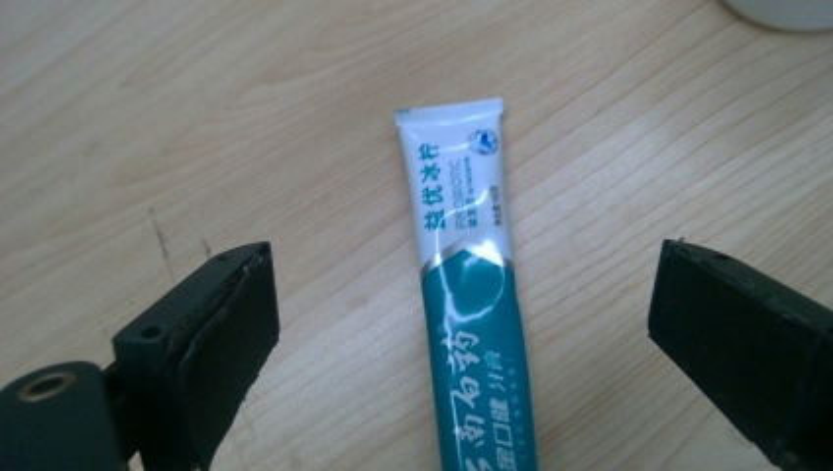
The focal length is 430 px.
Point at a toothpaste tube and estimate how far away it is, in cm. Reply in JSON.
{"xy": [448, 132], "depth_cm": 17.6}
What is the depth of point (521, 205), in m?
0.18
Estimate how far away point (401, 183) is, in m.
0.19
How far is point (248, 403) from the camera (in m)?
0.18
